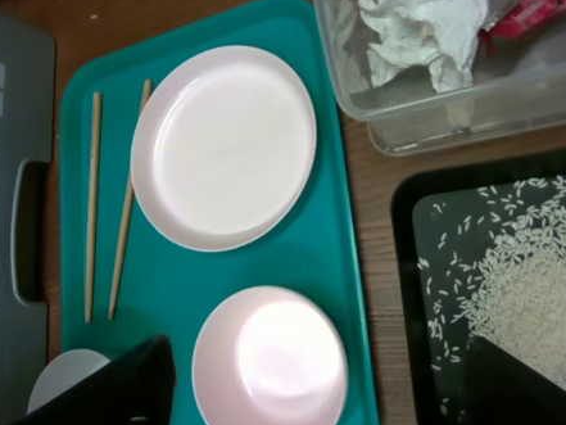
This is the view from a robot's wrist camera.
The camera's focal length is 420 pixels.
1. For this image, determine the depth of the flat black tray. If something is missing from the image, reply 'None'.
12.3 inches.
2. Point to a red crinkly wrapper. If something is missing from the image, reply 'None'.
x=546, y=1
